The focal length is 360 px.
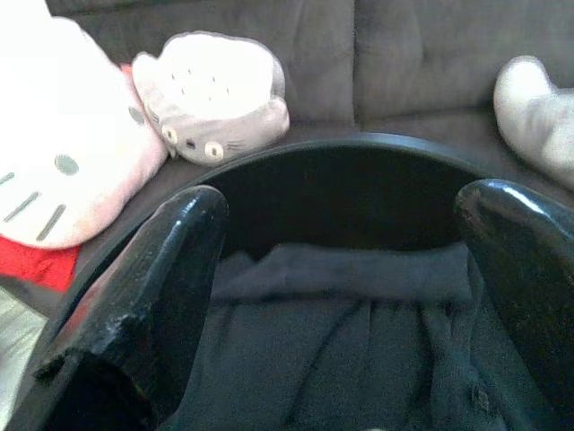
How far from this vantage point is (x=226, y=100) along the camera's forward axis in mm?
693

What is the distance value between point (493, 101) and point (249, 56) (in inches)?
20.08

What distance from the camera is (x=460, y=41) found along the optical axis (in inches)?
29.12

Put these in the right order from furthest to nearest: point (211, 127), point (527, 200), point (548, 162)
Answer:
point (211, 127), point (548, 162), point (527, 200)

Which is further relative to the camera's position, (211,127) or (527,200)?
(211,127)

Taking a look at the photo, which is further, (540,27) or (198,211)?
(540,27)

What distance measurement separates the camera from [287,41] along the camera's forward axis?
82.7cm

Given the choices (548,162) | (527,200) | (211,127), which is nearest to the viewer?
(527,200)

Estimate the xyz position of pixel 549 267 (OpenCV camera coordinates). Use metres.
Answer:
(0.049, 0.011, 0.069)

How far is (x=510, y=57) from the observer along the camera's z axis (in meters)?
0.72

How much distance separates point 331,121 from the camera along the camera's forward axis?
859mm

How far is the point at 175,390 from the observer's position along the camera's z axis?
0.07m

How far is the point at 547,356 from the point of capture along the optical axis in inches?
2.75

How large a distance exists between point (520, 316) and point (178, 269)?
0.233 ft

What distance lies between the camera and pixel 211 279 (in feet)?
0.28

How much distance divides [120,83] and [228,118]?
242 millimetres

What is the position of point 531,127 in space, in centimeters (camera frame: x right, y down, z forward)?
(39.8, -13.5, 59.3)

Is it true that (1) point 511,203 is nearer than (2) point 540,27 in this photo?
Yes

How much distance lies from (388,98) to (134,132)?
1.796 feet

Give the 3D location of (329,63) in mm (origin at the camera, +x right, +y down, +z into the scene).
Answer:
(95, -333, 823)

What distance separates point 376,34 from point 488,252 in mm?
820

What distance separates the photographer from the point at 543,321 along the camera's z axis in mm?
71
